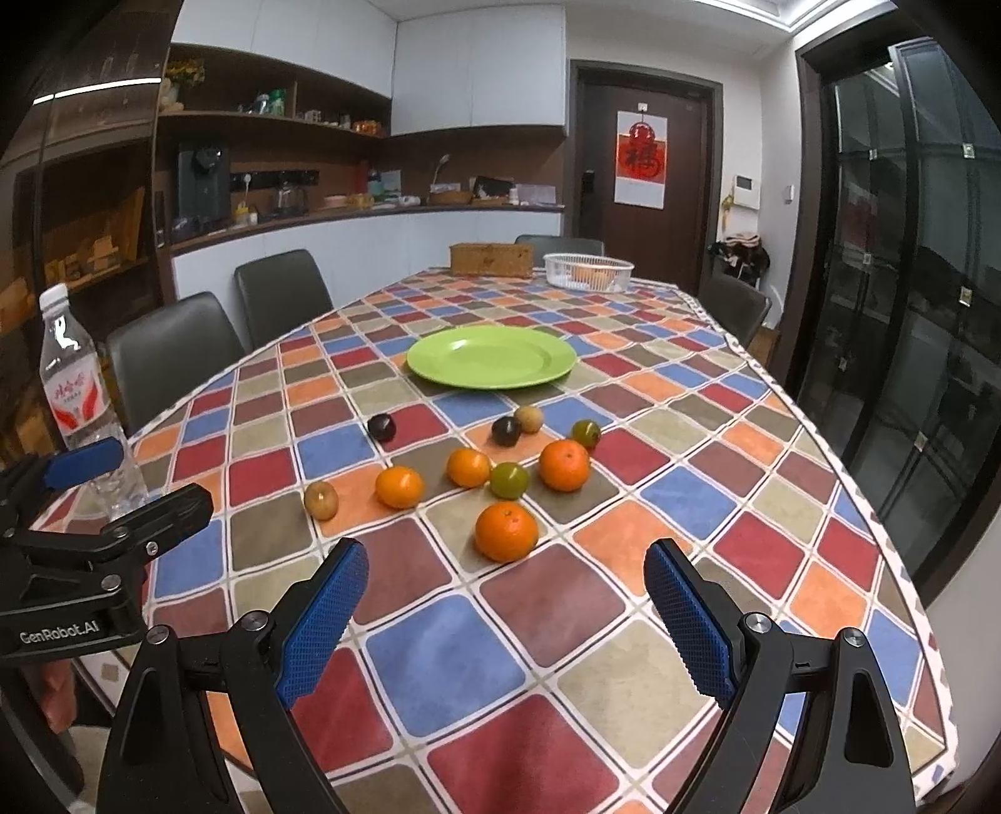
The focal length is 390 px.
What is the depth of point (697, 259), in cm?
220.6
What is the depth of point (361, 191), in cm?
207.8
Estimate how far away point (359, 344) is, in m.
0.587
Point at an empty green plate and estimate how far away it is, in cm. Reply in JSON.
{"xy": [492, 357], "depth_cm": 52.3}
